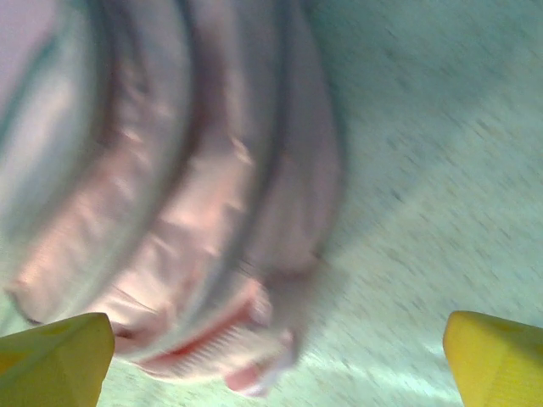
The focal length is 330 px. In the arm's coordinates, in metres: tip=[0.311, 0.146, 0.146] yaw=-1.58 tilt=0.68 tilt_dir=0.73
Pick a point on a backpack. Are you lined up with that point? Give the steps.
Backpack: pixel (170, 205)
Spot straight below the gripper: (378, 265)
Gap right in the picture ≈ -0.080 m
Gap up in the picture ≈ 0.038 m
Picture right, in the arm's axes = (cos(yaw), sin(yaw)) = (cos(-1.58), sin(-1.58)) = (-0.009, -1.000)
Picture up, in the arm's axes = (-sin(yaw), cos(yaw)) = (1.000, -0.009)
Move = gap right · picture right + gap up · picture up = -0.080 · (-0.009, -1.000) + 0.038 · (1.000, -0.009) = (0.039, 0.080) m
Target = tip + move = (0.311, 0.146) + (0.039, 0.080) = (0.350, 0.226) m
Length of the move = √(0.039² + 0.080²) = 0.089 m
Lined up (within 0.02 m)? 0.089 ≥ 0.02, so no
